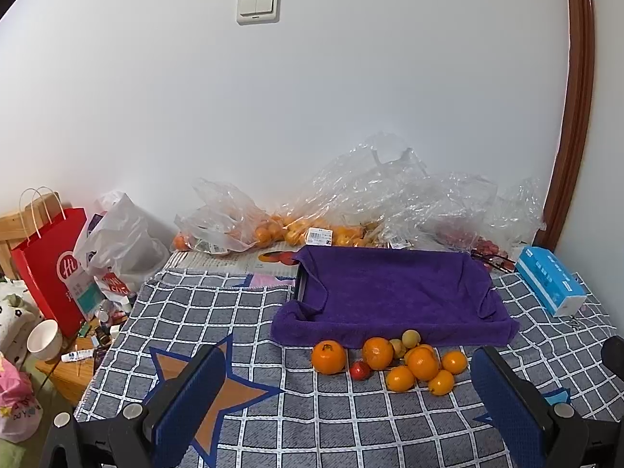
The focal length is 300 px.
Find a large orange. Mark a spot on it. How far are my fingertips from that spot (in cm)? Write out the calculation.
Where the fingertips would meet: at (348, 340), depth ≈ 13.1 cm
Large orange: at (328, 355), depth ≈ 34.0 cm
Ahead = object depth − fingertip depth = 34.0 − 13.1 = 20.9 cm
Right of the fingertips ≈ -2.4 cm
Down from the fingertips ≈ 7.5 cm
Straight-line distance = √(ahead² + right² + down²) = √(20.9² + (-2.4)² + 7.5²) = 22.3 cm
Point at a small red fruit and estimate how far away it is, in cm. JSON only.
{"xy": [360, 370], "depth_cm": 34.2}
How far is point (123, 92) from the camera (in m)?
0.450
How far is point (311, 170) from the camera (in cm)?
62.1
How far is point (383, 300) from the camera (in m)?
0.476
